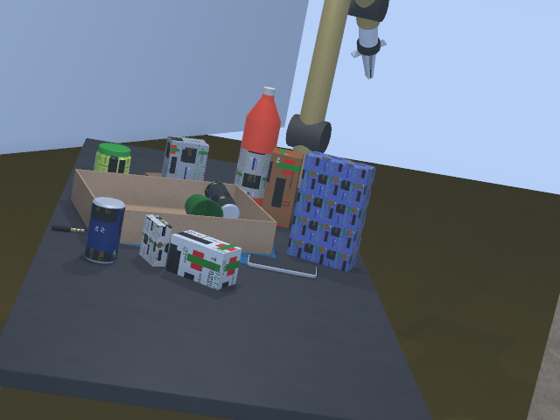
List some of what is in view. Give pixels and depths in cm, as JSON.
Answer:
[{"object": "can", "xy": [222, 199], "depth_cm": 273.5}, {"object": "box", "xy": [331, 211], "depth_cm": 260.4}]

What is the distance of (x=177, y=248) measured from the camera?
2.374 meters

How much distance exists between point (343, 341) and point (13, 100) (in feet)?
12.991

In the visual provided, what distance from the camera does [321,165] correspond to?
2.594 meters

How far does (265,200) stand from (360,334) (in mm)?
692

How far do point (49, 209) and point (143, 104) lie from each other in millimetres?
1675

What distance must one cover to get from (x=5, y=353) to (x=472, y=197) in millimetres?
5299

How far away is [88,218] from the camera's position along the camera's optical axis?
256.2 cm

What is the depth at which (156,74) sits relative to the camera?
665.1 cm

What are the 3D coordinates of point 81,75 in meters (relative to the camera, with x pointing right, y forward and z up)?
(-1.033, 6.151, 0.700)

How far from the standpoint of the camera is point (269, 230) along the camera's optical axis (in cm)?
261.7

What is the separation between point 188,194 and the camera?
284.8cm

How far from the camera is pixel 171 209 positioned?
2826mm

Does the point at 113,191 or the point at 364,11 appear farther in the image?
the point at 364,11

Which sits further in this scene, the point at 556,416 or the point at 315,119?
the point at 556,416

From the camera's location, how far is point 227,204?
271.0 centimetres

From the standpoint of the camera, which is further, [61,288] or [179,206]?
[179,206]

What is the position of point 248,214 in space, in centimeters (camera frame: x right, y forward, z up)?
(-7.3, 277.9, -1.1)
